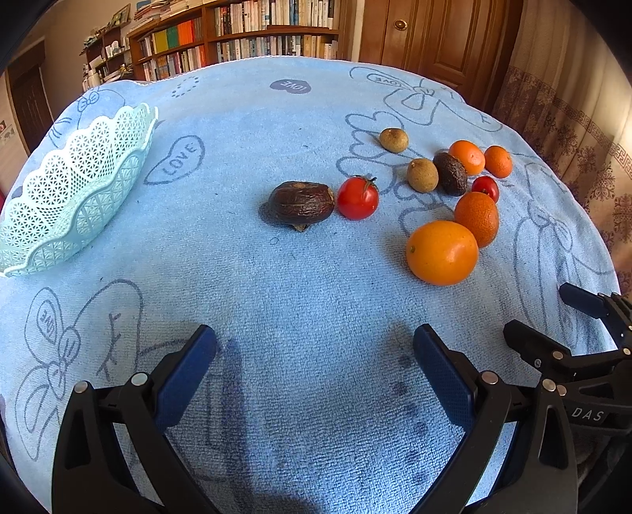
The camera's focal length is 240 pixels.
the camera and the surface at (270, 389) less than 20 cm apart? yes
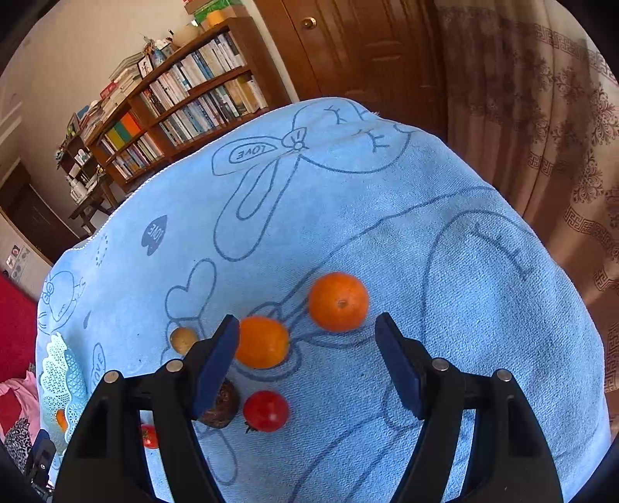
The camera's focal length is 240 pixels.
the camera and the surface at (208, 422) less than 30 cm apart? yes
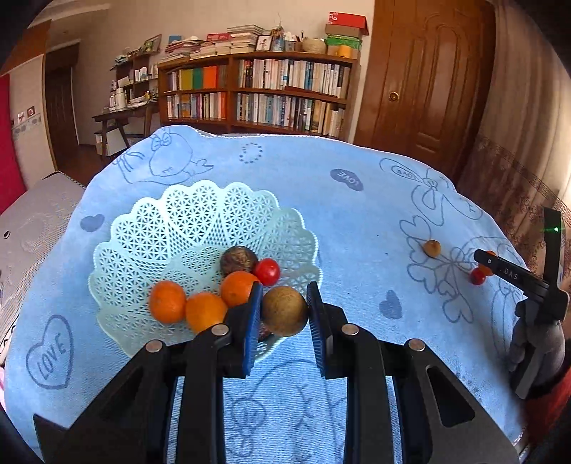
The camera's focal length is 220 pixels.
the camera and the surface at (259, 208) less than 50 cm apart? yes
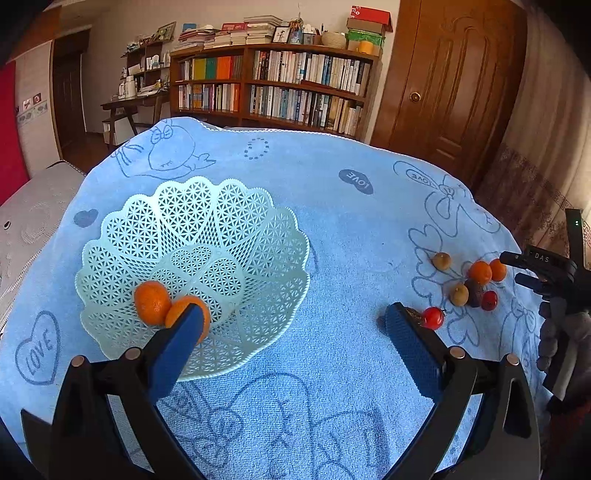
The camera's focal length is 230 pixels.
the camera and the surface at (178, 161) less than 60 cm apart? yes
